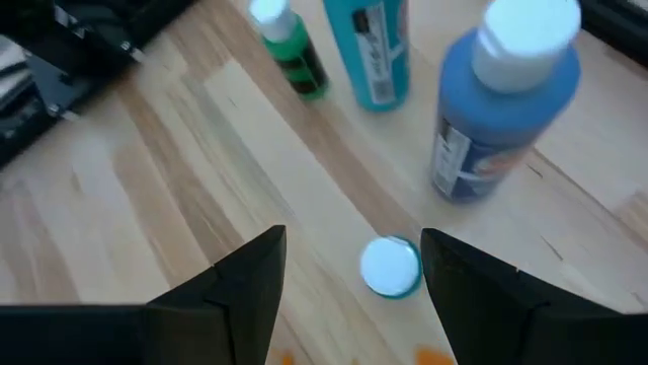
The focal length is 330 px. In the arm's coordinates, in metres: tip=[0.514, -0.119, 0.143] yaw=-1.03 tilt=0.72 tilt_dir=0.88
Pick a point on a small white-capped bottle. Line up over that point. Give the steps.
Small white-capped bottle: pixel (391, 268)
Going straight down, the gripper lands at: (378, 256)
Gap right in the image ≈ 0.006 m
Gap up in the image ≈ -0.005 m
Image right, in the arm's axes = (cos(yaw), sin(yaw)) = (cos(-1.03), sin(-1.03)) = (0.515, -0.857)
Image up, in the arm's axes = (-sin(yaw), cos(yaw)) = (0.857, 0.515)
Move = gap right · image right + gap up · image up = 0.006 · (0.515, -0.857) + (-0.005) · (0.857, 0.515) = (-0.001, -0.008) m
New position = tip + move = (0.514, -0.119) + (-0.001, -0.008) = (0.513, -0.127) m
Length of the move = √((-0.001)² + (-0.008)²) = 0.008 m
Lined up to begin with (within 0.02 m)? 0.008 < 0.02, so yes
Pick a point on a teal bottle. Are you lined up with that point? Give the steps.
Teal bottle: pixel (367, 51)
Going straight down, the gripper lands at: (378, 256)
Gap right in the image ≈ -0.002 m
Gap up in the image ≈ 0.128 m
Image right, in the arm's axes = (cos(yaw), sin(yaw)) = (cos(-1.03), sin(-1.03)) = (0.515, -0.857)
Image up, in the arm's axes = (-sin(yaw), cos(yaw)) = (0.857, 0.515)
Move = gap right · image right + gap up · image up = -0.002 · (0.515, -0.857) + 0.128 · (0.857, 0.515) = (0.109, 0.068) m
New position = tip + move = (0.514, -0.119) + (0.109, 0.068) = (0.623, -0.051) m
Length of the move = √(0.109² + 0.068²) = 0.128 m
Lined up (within 0.02 m)? 0.128 ≥ 0.02, so no
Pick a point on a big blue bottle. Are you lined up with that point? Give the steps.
Big blue bottle: pixel (502, 112)
Going straight down, the gripper lands at: (378, 256)
Gap right in the image ≈ 0.055 m
Gap up in the image ≈ 0.049 m
Image right, in the arm's axes = (cos(yaw), sin(yaw)) = (cos(-1.03), sin(-1.03)) = (0.515, -0.857)
Image up, in the arm's axes = (-sin(yaw), cos(yaw)) = (0.857, 0.515)
Move = gap right · image right + gap up · image up = 0.055 · (0.515, -0.857) + 0.049 · (0.857, 0.515) = (0.070, -0.022) m
New position = tip + move = (0.514, -0.119) + (0.070, -0.022) = (0.584, -0.141) m
Length of the move = √(0.070² + (-0.022)²) = 0.073 m
Lined up (within 0.02 m)? 0.073 ≥ 0.02, so no
